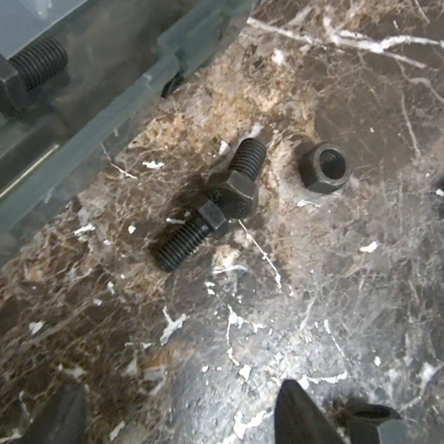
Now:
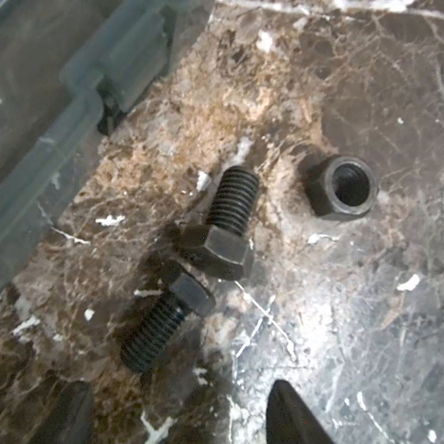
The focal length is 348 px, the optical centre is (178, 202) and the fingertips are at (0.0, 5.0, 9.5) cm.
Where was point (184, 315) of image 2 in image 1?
[206, 235]
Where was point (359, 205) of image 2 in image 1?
[337, 179]
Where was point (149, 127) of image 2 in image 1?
[188, 103]
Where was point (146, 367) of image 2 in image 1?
[173, 269]
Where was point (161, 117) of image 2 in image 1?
[197, 97]
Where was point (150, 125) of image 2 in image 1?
[188, 102]
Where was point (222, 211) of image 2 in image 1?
[241, 161]
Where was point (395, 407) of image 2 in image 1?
[351, 335]
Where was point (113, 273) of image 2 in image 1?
[152, 202]
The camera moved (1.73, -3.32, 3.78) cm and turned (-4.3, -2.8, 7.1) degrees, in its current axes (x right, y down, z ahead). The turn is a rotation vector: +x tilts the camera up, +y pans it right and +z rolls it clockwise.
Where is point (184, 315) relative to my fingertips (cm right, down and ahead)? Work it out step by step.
Same point in image 1: (206, 235)
Lens distortion: small
Without the rotation = (206, 235) rotated by (4.3, 2.8, -7.1) degrees = (225, 204)
Shift in y = 204 − 315 = -111 px
Pixels from centre = 204 − 202 = 2 px
Depth = (focal length × move down − pixels from centre × move ahead) ÷ shift = (348 × (-3.32) − 2 × 3.78) ÷ (-111) = (-1155.36 − 7.56) ÷ (-111) = -1162.92 ÷ (-111) = 10.5 cm
Right of the camera ≈ 0.2 cm
Down from the camera ≈ 3.2 cm
Offset = (right, down, depth) − fingertips = (0.2, 3.2, 10.5) − (0.0, 5.0, 9.5) = (0.2, -1.8, 1.0) cm
If I closed now, would that point be between the fingertips? no
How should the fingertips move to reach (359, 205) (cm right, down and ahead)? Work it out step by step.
Same point in image 1: (337, 179)
Lens distortion: small
Without the rotation = (337, 179) rotated by (4.3, 2.8, -7.1) degrees = (354, 130)
Shift in y = 130 − 205 = -75 px
Pixels from centre = 130 − 202 = -72 px
Depth = (focal length × move down − pixels from centre × move ahead) ÷ shift = (348 × (-3.32) − (-72) × 3.78) ÷ (-75) = (-1155.36 − (-272.16)) ÷ (-75) = -883.2 ÷ (-75) = 11.8 cm
Right of the camera = (x − centre x) × depth ÷ focal length = (359 − 178) × 11.8 ÷ 348 = 6.1 cm
Down from the camera = (y − centre y) × depth ÷ focal length = (205 − 202) × 11.8 ÷ 348 = 0.1 cm
Offset = (right, down, depth) − fingertips = (6.1, 0.1, 11.8) − (0.0, 5.0, 9.5) = (6.1, -4.9, 2.3) cm
If I closed now, would that point be between the fingertips? no
